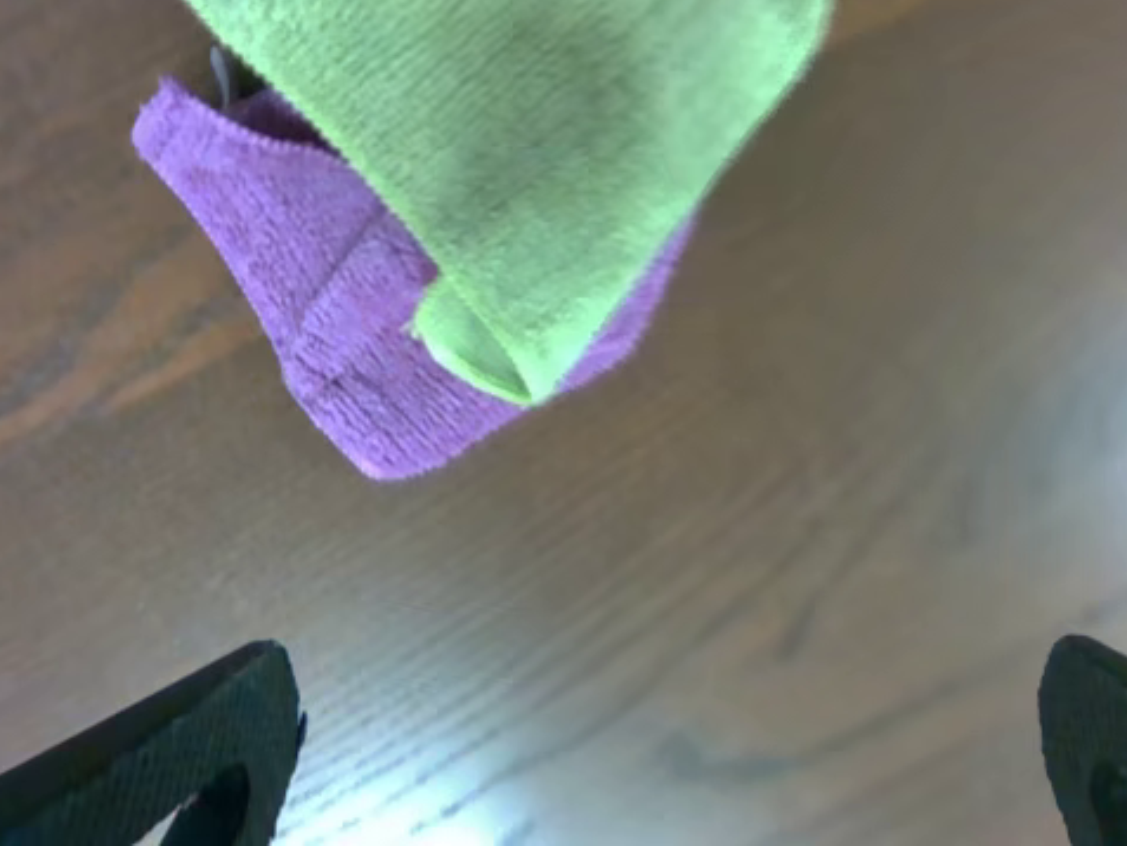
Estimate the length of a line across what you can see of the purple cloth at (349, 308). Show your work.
Real size ≈ 11.0 cm
Edges: (226, 113), (446, 461)
Size in pixels = sqrt((446 - 226)^2 + (461 - 113)^2) = 412 px
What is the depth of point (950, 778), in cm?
28.1
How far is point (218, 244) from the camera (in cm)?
23.4
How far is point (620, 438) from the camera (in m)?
0.259
